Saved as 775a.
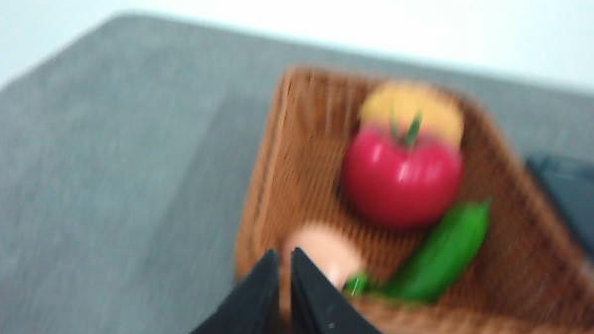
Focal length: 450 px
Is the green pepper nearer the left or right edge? right
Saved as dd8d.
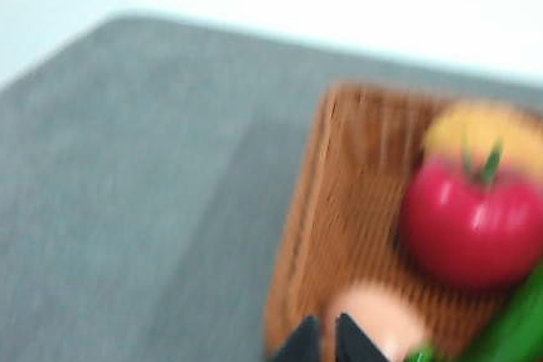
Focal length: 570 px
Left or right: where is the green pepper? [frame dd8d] right
